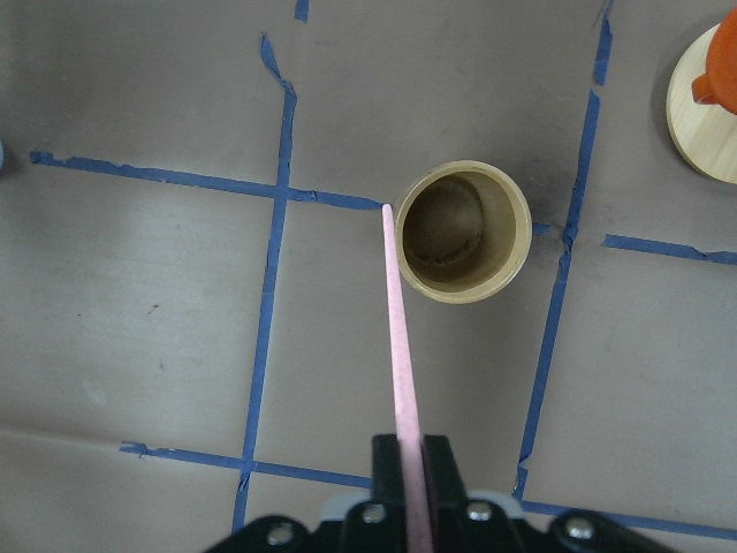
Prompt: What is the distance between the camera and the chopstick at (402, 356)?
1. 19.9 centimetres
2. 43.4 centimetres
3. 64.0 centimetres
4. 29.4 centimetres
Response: 1

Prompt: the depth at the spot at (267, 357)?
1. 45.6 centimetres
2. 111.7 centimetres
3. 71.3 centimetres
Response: 1

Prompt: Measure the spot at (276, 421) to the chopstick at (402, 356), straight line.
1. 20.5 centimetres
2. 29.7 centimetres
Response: 2

